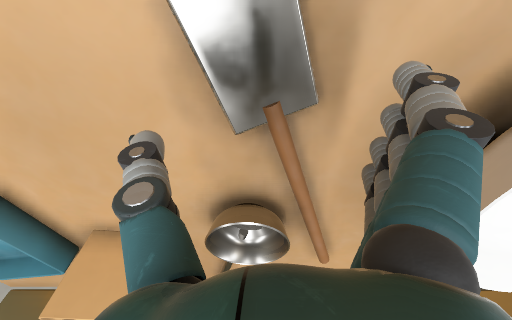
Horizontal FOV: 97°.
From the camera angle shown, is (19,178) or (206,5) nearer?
(206,5)

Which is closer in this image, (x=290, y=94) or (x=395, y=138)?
(x=395, y=138)

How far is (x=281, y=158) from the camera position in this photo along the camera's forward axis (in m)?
0.25

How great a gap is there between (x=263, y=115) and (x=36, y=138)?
26.8cm

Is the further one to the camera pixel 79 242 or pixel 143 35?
pixel 79 242

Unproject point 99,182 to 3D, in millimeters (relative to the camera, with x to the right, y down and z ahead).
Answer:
(-216, 31, 314)

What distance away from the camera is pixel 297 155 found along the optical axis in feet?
0.85

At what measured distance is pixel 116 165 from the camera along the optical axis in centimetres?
29.1

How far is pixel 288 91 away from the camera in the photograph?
20.6cm

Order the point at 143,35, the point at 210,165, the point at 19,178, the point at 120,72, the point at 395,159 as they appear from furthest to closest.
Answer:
the point at 19,178 → the point at 210,165 → the point at 120,72 → the point at 143,35 → the point at 395,159

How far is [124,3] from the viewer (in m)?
0.17

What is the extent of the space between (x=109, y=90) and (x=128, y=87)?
0.80 inches

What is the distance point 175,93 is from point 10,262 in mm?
548

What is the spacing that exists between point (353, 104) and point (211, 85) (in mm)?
139

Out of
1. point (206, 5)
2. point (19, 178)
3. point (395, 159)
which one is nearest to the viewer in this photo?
point (395, 159)

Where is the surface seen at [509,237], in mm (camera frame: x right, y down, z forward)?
(363, 111, 325)

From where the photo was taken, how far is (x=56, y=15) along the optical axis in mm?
181

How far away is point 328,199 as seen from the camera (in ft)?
1.07

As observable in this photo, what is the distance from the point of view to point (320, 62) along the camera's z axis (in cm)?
20.0

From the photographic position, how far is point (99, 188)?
322mm

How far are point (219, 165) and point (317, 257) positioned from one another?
0.30 m

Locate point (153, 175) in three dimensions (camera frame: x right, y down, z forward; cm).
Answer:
(-5.0, 0.8, 11.0)

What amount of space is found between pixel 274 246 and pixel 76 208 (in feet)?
1.04
